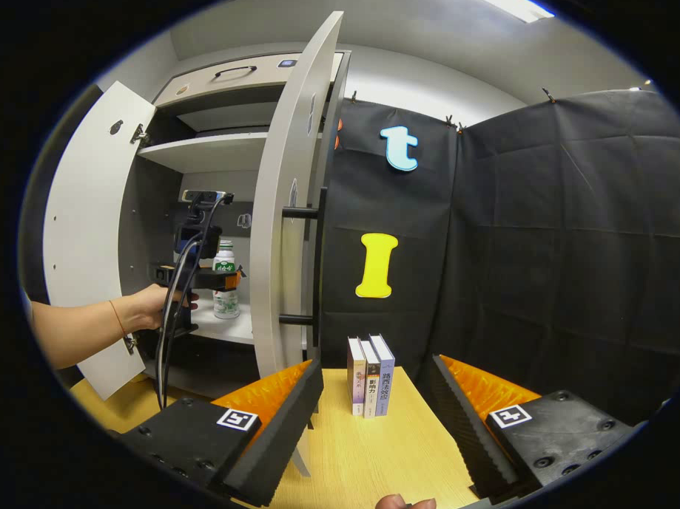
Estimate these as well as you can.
<question>I'd like to know the distance between the shelf at (208, 151) and the spot at pixel (571, 274).</question>
<answer>1124 mm</answer>
<question>I'd like to know the distance between the bottle at (223, 259) and the spot at pixel (422, 125).</question>
<answer>1218 mm</answer>
<question>I'd like to know the distance between the spot at pixel (436, 255) and the spot at pixel (486, 210).</question>
<answer>360 mm</answer>
<question>I'd like to know the distance between the spot at pixel (334, 378) and the spot at pixel (270, 404).</question>
<answer>817 mm</answer>
<question>Looking at this photo, what's the depth of the shelf at (208, 151)?</question>
<answer>474 mm</answer>
<question>Okay, the spot at pixel (334, 378) versus the bottle at (223, 259): which one's closer to the camera?</question>
<answer>the bottle at (223, 259)</answer>
<question>Depth of the spot at pixel (422, 125) from the viewer?</question>
<answer>1070 mm</answer>
